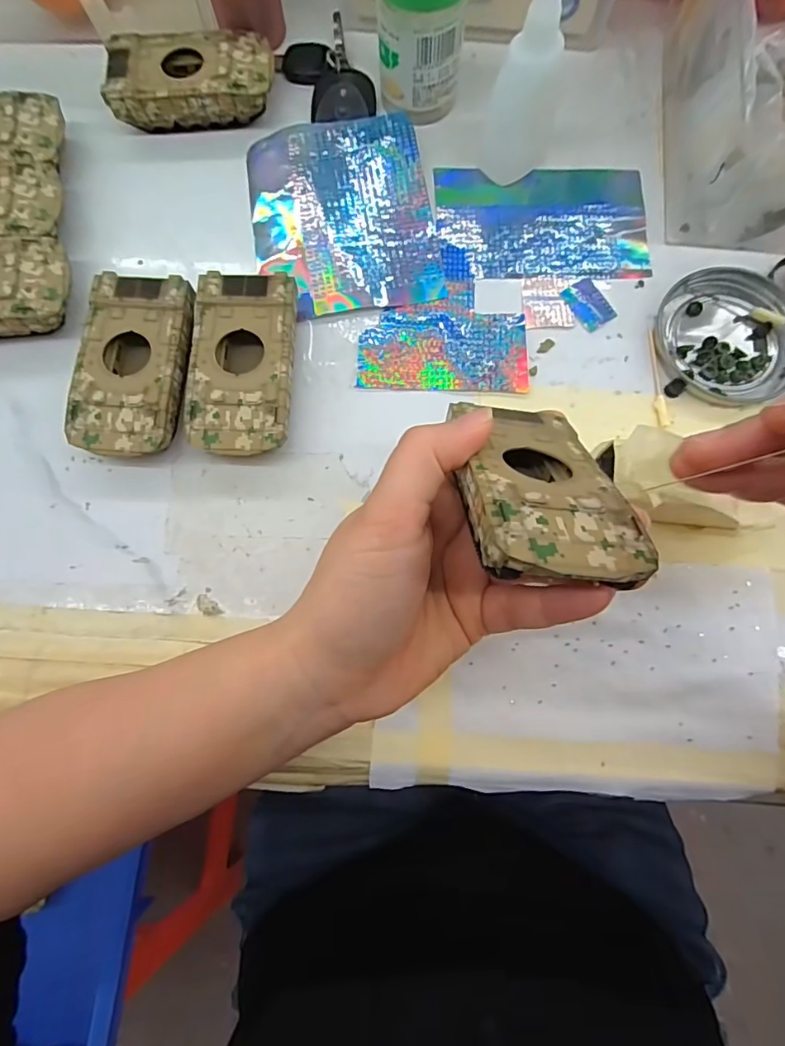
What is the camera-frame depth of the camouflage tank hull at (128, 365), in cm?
26.7
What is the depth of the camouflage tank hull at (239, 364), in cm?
26.6
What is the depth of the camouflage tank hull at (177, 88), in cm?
30.5
